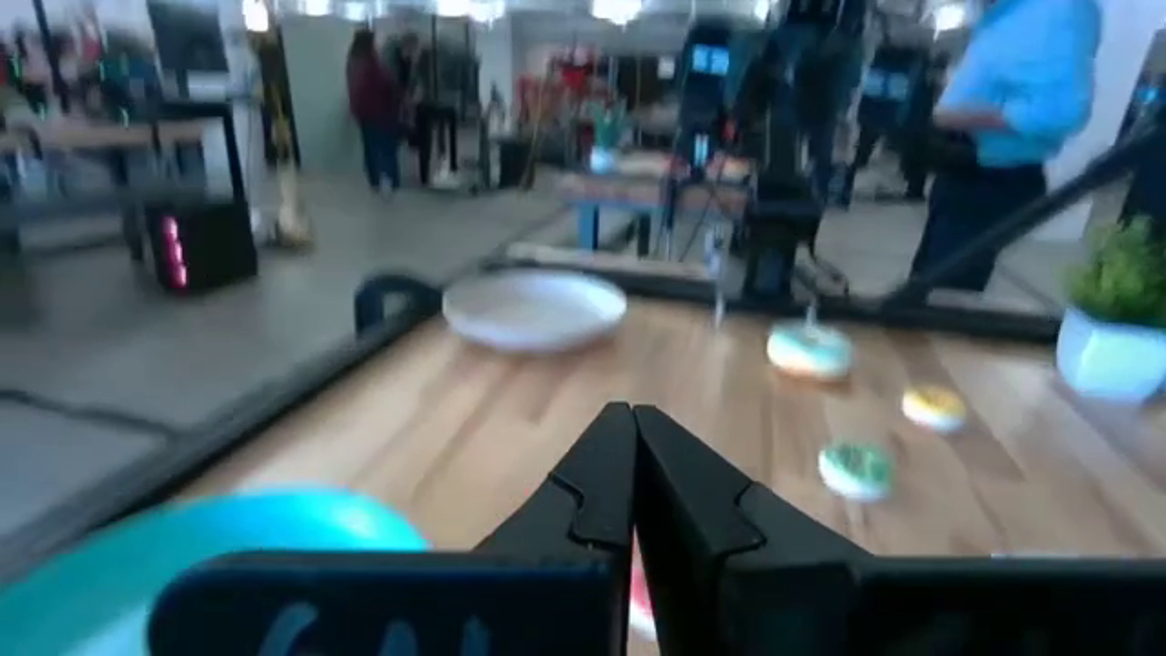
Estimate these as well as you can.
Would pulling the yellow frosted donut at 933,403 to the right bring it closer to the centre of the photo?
no
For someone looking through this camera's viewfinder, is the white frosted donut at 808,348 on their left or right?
right
